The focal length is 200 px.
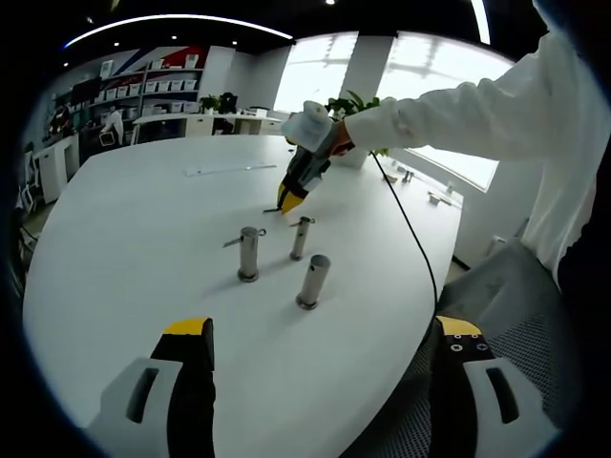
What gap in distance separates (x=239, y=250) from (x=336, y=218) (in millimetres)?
219

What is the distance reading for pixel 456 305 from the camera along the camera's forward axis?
25.4cm

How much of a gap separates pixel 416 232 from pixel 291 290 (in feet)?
1.26

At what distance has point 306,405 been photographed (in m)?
0.13

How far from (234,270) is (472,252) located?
258.7 cm

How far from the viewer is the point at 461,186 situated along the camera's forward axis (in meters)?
1.88

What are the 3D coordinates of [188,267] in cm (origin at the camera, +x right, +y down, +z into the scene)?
(-16.3, 4.3, 21.2)

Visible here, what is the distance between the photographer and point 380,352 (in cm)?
18.7

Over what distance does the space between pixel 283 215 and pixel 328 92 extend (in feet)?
11.10

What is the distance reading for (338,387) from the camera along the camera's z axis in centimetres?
14.6

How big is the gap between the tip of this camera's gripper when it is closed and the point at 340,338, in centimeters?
9.7

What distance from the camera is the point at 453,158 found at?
1875 millimetres

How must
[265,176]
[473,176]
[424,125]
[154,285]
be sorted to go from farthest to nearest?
[473,176], [265,176], [424,125], [154,285]

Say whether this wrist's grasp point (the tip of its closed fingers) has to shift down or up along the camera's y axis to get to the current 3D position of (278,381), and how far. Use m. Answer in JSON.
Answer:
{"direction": "down", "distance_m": 0.071}

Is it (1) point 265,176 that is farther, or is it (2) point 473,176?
(2) point 473,176

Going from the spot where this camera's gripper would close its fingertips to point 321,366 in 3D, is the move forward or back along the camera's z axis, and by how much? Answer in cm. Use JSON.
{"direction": "forward", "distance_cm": 4.7}

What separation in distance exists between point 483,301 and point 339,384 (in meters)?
0.23

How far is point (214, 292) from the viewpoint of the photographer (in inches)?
7.81

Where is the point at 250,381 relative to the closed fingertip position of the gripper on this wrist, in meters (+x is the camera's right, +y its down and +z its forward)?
(-0.062, 0.069, 0.017)

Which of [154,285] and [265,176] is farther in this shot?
[265,176]

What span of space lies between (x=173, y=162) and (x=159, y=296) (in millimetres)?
508

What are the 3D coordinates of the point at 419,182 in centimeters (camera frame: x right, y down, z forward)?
(64.6, -32.5, 116.2)

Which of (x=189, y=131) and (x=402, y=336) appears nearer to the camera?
(x=402, y=336)

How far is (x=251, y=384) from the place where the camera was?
5.12 inches

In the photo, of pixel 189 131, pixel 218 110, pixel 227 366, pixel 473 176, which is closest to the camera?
pixel 227 366

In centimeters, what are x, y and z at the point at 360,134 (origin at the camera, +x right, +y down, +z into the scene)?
(6.6, -15.8, 29.1)

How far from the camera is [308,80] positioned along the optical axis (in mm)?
2993
